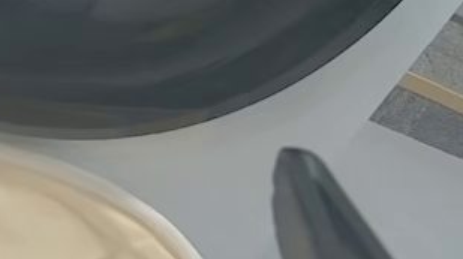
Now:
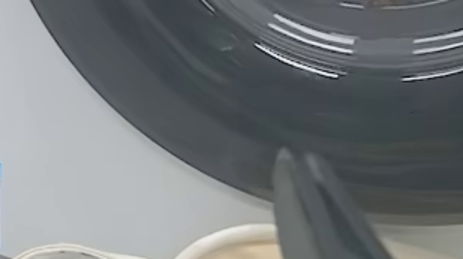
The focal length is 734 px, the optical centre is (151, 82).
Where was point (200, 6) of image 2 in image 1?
out of view
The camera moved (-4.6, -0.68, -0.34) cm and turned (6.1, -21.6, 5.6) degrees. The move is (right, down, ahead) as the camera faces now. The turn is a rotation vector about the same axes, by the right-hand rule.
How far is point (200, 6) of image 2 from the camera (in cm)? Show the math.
Same point in image 1: out of view, so can't triangulate
Estimated depth ≈ 49.4 cm
